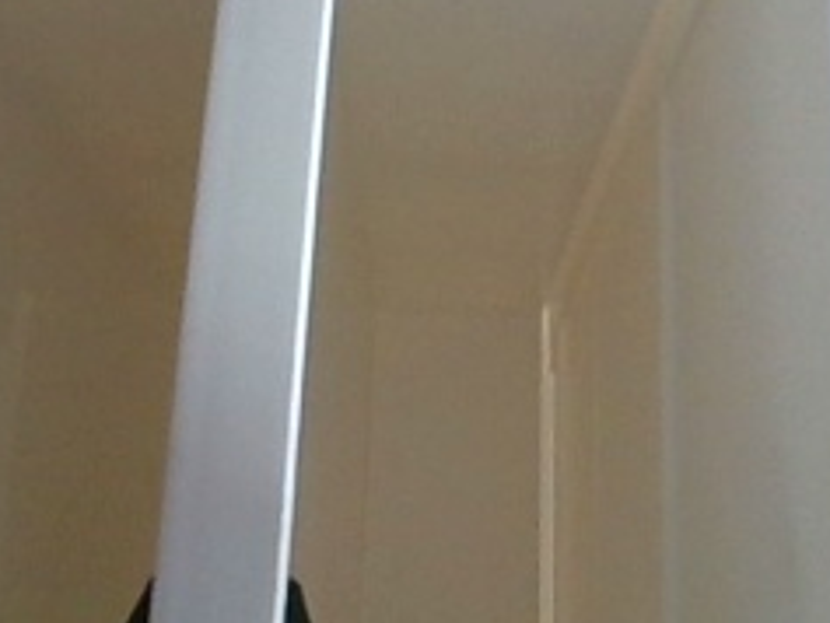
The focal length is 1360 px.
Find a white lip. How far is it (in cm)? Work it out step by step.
Location: (264, 162)
Endpoints: (183, 304), (308, 318)
Size in the image = sqrt((308 - 183)^2 + (318 - 304)^2) = 126 px
Physical size: about 1.3 cm
Depth = focal length * physical size / size in the image = 1360 * 1.3 / 126 = 14.0 cm
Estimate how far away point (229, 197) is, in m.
0.148
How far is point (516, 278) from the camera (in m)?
0.418
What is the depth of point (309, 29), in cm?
15.6
